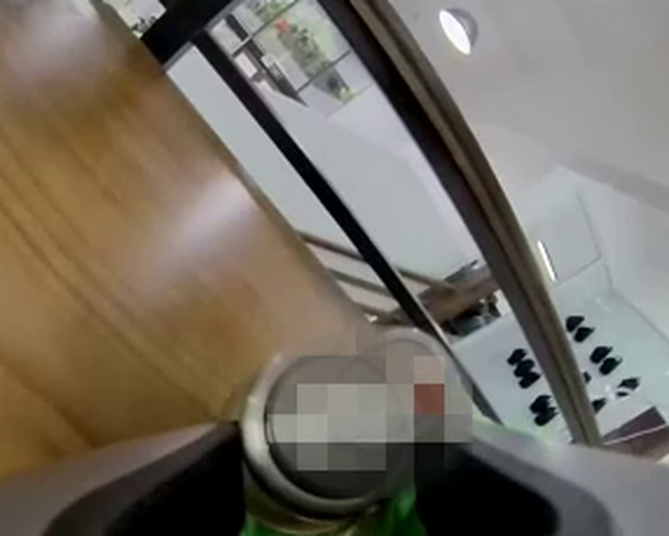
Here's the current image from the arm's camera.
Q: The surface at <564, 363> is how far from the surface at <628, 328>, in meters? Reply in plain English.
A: distance from the surface at <628, 328> to the surface at <564, 363> is roughly 3.339 meters
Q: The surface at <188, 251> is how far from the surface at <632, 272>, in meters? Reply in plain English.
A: distance from the surface at <632, 272> to the surface at <188, 251> is roughly 4.441 meters
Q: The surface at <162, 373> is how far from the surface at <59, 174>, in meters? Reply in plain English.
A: distance from the surface at <59, 174> to the surface at <162, 373> is roughly 0.134 meters
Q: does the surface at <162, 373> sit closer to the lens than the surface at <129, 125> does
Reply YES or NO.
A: YES
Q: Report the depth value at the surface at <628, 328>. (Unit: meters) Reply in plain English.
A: From the viewpoint of this photo, the surface at <628, 328> is 2.935 meters away.
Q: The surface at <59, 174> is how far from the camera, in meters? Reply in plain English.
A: The distance between the lens and the surface at <59, 174> is 0.172 meters.
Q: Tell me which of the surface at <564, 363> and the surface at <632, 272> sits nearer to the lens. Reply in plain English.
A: Comparing the surface at <564, 363> with the surface at <632, 272>, the nearer to the camera is the surface at <564, 363>.
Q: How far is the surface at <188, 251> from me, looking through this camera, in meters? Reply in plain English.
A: The image puts the surface at <188, 251> at a depth of 0.250 meters.
